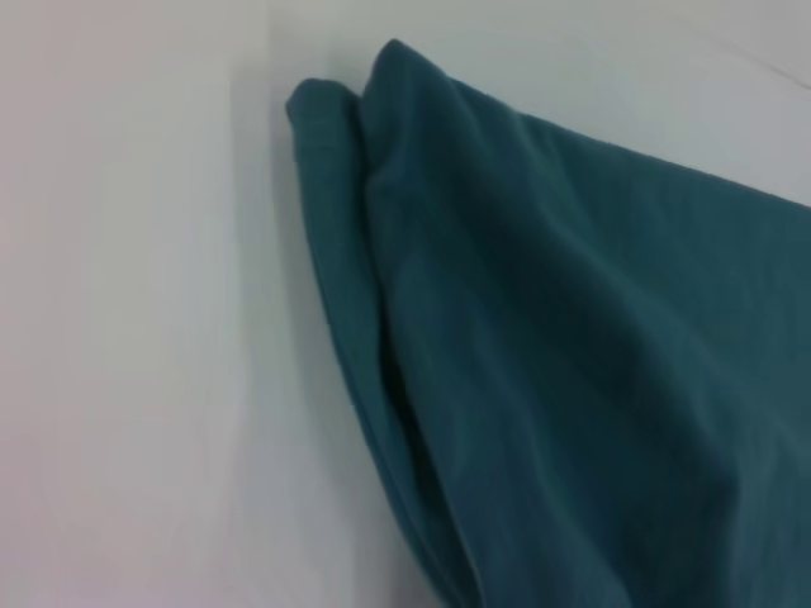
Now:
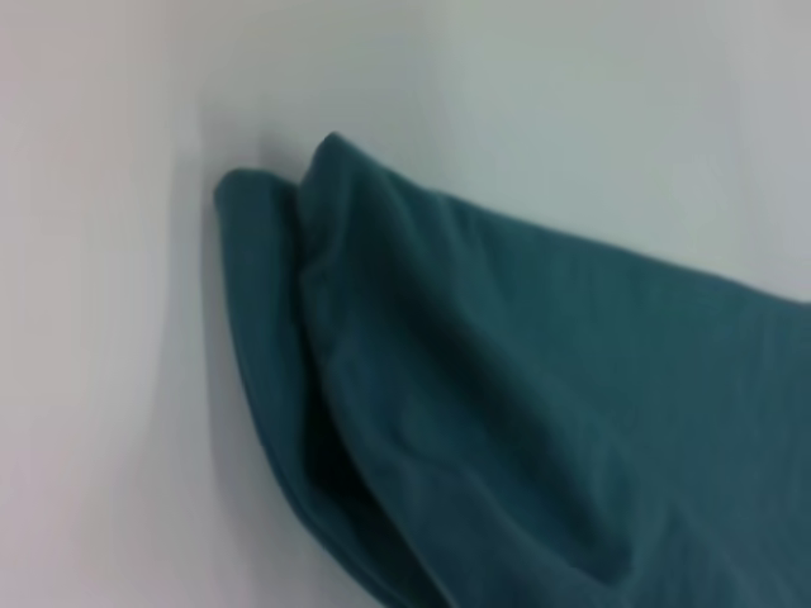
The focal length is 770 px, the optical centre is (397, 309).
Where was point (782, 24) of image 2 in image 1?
out of view
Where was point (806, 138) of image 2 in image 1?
out of view
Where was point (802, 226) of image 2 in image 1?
out of view
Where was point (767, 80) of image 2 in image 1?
out of view
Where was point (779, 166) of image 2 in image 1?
out of view
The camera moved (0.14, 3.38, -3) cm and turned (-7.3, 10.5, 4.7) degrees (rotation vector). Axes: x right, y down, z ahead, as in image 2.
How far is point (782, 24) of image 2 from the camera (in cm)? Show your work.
In image 1: out of view, so can't triangulate
Estimated depth ≈ 55.0 cm
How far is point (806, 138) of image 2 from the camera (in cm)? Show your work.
In image 1: out of view, so can't triangulate
Estimated depth ≈ 52.2 cm
